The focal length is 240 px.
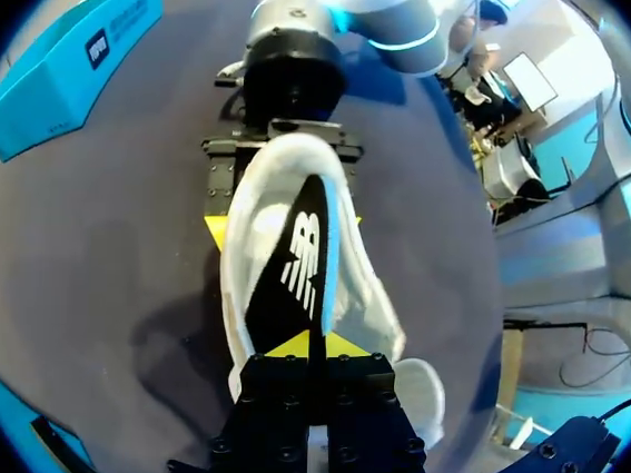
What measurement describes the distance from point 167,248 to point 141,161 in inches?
4.16

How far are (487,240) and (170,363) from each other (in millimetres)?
451

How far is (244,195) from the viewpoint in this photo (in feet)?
0.401

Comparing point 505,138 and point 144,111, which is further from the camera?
point 505,138

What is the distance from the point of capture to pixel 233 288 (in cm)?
12.3

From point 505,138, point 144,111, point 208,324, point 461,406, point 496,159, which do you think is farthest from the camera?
point 505,138

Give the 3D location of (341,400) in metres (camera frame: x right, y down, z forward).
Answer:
(0.008, 0.055, 0.065)

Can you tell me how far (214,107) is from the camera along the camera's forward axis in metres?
0.233

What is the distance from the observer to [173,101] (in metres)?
0.219

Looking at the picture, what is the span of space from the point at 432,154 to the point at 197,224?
12.99 inches

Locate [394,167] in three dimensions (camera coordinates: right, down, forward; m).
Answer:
(0.101, -0.089, 0.281)

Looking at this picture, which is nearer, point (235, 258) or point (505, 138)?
point (235, 258)

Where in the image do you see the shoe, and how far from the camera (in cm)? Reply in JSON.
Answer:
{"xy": [252, 248], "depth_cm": 13.9}

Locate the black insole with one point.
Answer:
[299,263]

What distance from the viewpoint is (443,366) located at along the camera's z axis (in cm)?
23.3

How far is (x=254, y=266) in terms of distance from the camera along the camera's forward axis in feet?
0.455

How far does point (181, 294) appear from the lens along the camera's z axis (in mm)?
180

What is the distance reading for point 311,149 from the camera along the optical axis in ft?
0.362

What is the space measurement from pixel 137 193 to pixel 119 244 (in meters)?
0.055
